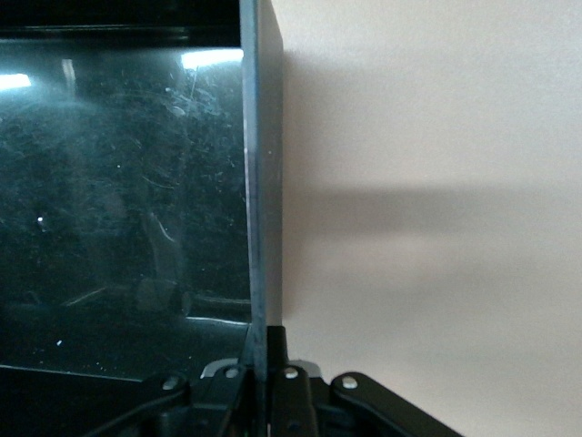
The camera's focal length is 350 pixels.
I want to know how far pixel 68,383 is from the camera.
Approximately 231 mm.
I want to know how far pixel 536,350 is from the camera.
Approximately 246 mm.
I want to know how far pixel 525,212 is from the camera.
Approximately 225 mm.
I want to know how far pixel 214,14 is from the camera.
Approximately 170 mm.
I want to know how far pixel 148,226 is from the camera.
Approximately 234 mm.
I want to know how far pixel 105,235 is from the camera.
Approximately 238 mm.
